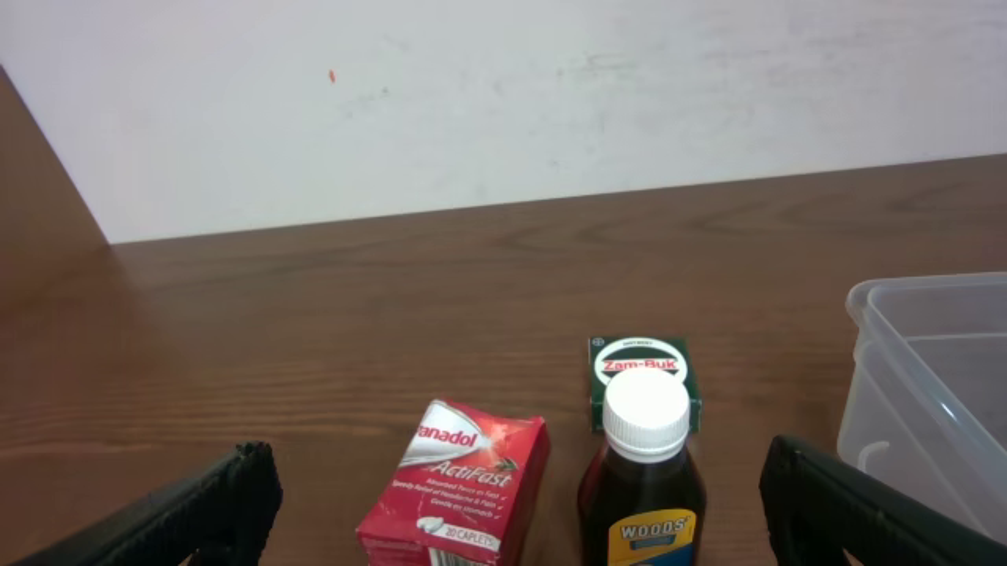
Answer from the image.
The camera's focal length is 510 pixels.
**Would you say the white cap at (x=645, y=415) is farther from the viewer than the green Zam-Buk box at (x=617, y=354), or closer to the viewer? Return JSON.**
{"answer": "closer"}

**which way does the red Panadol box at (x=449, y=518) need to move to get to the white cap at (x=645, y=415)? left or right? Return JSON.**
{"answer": "right"}

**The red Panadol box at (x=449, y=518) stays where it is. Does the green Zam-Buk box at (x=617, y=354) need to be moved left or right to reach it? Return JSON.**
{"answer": "left"}

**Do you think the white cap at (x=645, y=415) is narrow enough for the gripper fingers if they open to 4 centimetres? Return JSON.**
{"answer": true}

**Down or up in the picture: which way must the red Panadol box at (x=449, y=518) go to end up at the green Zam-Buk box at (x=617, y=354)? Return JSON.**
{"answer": "up"}

